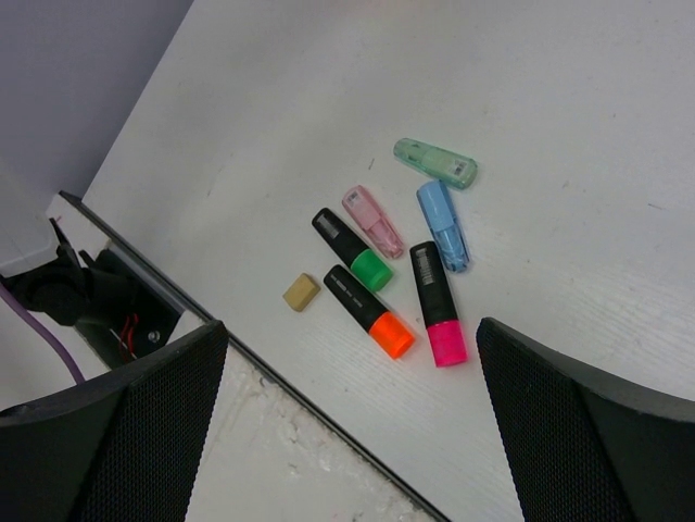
**Question:** How far into the scene is point <526, 458>, counting from the camera? Roughly is fine.
**Answer:** About 108 mm

**Question:** How distant is point <38, 395> from point <582, 468>? Roughly is fine.
**Answer:** About 697 mm

**Question:** How far back from the lens is point <639, 30>? Roughly is fine.
**Answer:** About 339 mm

**Question:** how far is it point <602, 234> to point <204, 114>
Roughly is fine.
**Answer:** About 502 mm

